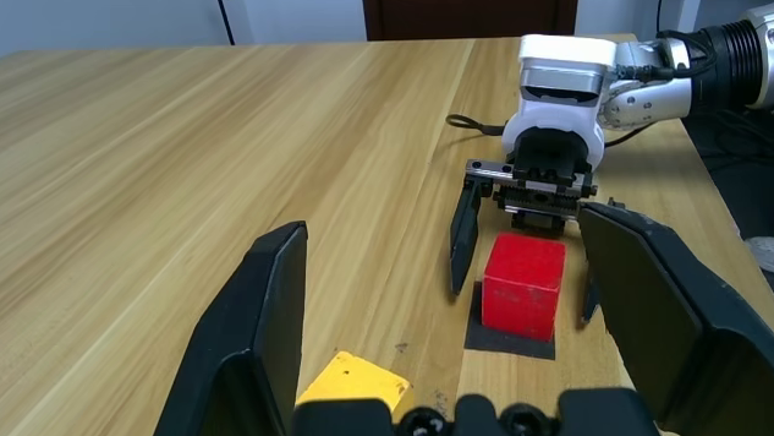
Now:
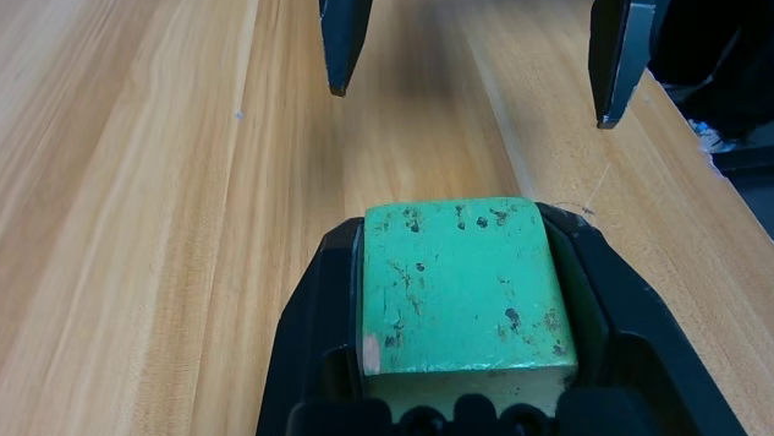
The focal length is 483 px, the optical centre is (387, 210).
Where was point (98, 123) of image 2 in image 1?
[346, 154]
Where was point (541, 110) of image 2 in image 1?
[625, 188]
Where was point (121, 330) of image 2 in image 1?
[351, 245]
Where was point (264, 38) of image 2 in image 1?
[451, 126]
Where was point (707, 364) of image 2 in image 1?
hidden
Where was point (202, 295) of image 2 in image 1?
[397, 239]
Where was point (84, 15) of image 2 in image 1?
[343, 100]
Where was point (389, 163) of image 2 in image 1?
hidden
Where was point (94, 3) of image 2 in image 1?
[349, 94]
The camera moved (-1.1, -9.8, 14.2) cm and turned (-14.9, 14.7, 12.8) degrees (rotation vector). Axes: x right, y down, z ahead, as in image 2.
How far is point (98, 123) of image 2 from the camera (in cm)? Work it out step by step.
In image 1: (346, 154)
Lens distortion: small
Corrected for the turn = (346, 154) rotated by (14.9, -14.7, -12.8) degrees = (180, 39)
Shift in y = 39 − 123 = -84 px
Pixels from centre = 39 − 210 = -171 px
Depth = (focal length × move down − pixels from centre × move ahead) / shift = (483 × (-9.8) − (-171) × 14.2) / (-84) = (-4733.4 − (-2428.2)) / (-84) = -2305.2 / (-84) = 27.4 cm
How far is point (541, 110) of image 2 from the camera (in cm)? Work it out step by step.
In image 1: (625, 188)
Lens distortion: small
Corrected for the turn = (625, 188) rotated by (14.9, -14.7, -12.8) degrees = (471, 27)
Shift in y = 27 − 110 = -83 px
Pixels from centre = 27 − 210 = -183 px
Depth = (focal length × move down − pixels from centre × move ahead) / shift = (483 × (-9.8) − (-183) × 14.2) / (-83) = (-4733.4 − (-2598.6)) / (-83) = -2134.8 / (-83) = 25.7 cm
